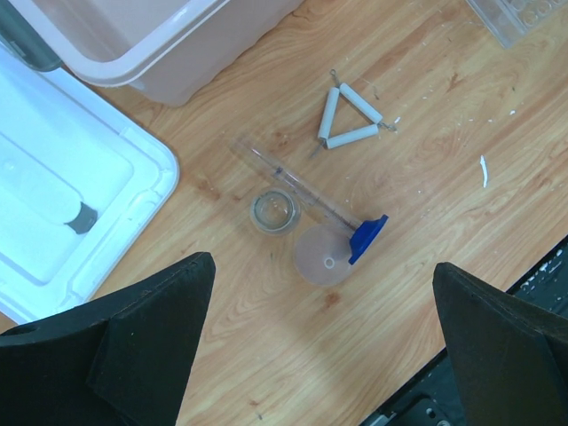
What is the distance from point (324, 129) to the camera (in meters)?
0.384

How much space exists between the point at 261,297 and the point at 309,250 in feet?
0.223

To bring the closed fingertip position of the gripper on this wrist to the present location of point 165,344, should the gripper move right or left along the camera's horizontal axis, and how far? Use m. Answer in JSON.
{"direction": "left", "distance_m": 0.047}

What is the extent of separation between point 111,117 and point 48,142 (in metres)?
0.070

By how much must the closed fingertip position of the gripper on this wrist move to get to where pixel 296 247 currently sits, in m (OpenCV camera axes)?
(-0.001, 0.015, 0.245)

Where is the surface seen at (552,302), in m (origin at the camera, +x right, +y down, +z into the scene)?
(0.283, 0.094, 0.374)

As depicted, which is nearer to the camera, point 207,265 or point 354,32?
point 207,265

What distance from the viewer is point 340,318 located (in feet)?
1.271

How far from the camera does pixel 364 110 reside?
0.387 metres

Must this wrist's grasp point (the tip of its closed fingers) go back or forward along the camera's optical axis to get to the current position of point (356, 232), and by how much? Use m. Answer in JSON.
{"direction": "forward", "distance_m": 0.215}

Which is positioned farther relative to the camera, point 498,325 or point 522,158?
point 522,158

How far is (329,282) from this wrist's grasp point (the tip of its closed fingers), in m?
0.249

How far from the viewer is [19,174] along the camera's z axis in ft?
1.343

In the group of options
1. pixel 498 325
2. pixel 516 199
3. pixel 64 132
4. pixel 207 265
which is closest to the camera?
pixel 498 325

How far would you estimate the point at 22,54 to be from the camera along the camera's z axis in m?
0.281

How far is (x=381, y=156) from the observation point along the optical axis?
1.288ft

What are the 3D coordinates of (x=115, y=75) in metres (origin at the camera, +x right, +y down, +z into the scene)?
(-0.108, -0.089, 0.260)

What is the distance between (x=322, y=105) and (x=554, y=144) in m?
0.253

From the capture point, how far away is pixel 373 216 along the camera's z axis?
0.390 m

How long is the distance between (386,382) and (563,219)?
0.255 meters

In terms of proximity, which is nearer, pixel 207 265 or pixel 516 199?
pixel 207 265

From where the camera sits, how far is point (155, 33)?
256mm

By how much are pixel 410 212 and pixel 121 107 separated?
31.6cm

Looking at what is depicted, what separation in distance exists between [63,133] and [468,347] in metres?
0.426

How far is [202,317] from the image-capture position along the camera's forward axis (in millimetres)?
144

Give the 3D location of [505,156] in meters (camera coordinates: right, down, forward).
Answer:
(0.235, -0.060, 0.385)

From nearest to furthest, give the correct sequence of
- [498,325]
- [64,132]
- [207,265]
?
[498,325], [207,265], [64,132]
